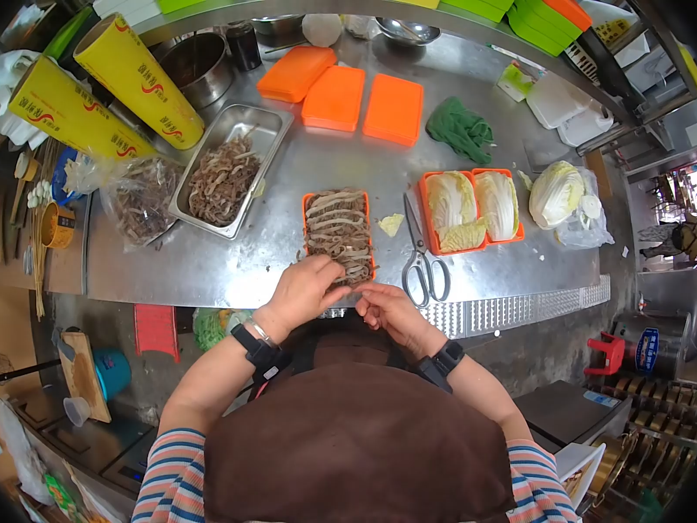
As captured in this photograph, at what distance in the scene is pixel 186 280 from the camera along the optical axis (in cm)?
46.6

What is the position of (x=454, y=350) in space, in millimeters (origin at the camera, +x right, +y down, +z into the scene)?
(155, 129, 356)

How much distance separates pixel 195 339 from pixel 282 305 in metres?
0.754

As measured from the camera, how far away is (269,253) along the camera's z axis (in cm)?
48.7

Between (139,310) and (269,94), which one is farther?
(139,310)

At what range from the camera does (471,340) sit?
135.8cm

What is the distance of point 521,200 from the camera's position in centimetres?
56.4

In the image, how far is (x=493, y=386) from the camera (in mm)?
315

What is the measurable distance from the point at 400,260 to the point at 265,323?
0.912ft

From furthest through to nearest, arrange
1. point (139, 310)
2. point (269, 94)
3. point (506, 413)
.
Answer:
point (139, 310)
point (269, 94)
point (506, 413)

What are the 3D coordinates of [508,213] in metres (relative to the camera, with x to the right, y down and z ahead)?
(0.334, -0.100, 0.483)

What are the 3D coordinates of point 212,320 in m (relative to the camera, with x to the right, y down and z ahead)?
(-0.577, 0.252, 1.020)

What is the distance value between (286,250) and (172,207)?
0.237 meters

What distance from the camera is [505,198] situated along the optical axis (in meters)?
0.479

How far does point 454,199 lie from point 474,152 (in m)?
0.156

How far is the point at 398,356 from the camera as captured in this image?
0.409 m

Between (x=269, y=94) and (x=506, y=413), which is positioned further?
(x=269, y=94)

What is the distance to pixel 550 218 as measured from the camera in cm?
48.4

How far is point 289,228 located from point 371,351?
26.3 cm

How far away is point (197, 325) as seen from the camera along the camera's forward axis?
2.920 feet

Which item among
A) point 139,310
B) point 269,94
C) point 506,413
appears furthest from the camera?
point 139,310

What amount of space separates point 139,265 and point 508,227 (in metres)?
0.787

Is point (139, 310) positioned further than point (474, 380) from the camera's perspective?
Yes
